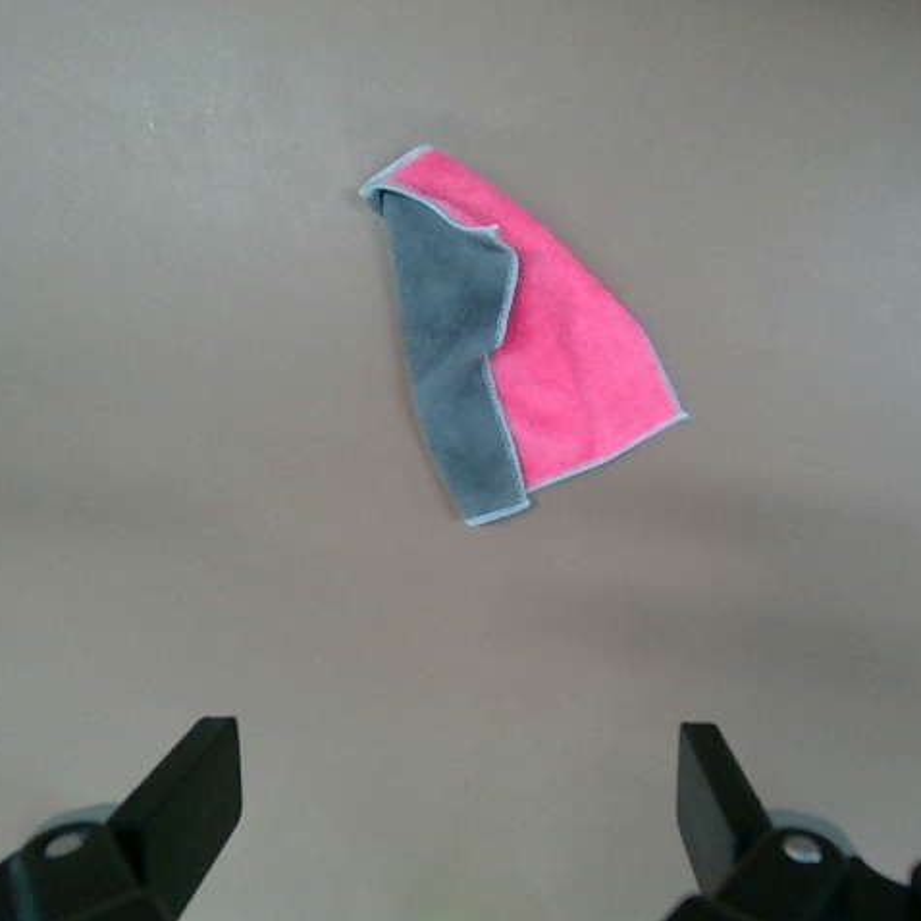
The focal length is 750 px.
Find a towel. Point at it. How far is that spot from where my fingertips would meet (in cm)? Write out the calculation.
Where the fingertips would meet: at (466, 736), depth ≈ 16.4 cm
Towel: at (511, 340), depth ≈ 50.1 cm
Ahead = object depth - fingertip depth = 50.1 - 16.4 = 33.7 cm
Right of the fingertips ≈ 0.8 cm
Down from the fingertips ≈ -14.4 cm
Straight-line distance = √(ahead² + right² + down²) = √(33.7² + 0.8² + (-14.4)²) = 36.7 cm
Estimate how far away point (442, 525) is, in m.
0.533
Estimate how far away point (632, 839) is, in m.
0.583
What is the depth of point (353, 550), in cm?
53.8
